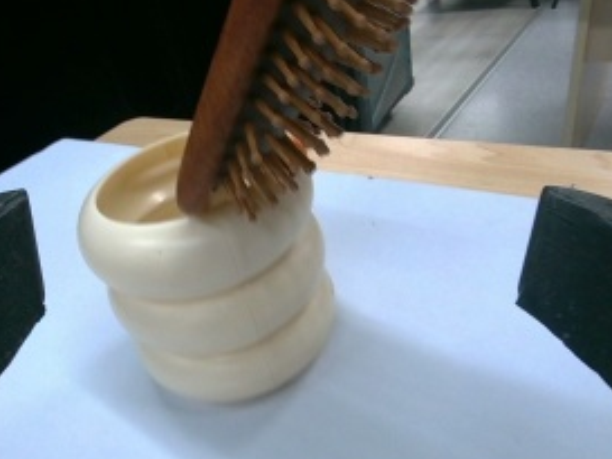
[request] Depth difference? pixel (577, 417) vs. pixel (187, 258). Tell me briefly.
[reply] Roughly 0.028 m farther from the camera.
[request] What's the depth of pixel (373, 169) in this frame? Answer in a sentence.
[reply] I'd estimate 0.406 m.
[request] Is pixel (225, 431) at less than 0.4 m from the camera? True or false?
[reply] true
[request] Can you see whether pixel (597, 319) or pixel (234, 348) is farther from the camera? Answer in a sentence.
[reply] Pixel (234, 348) is further.
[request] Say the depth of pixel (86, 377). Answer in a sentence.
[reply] It's about 0.249 m away.
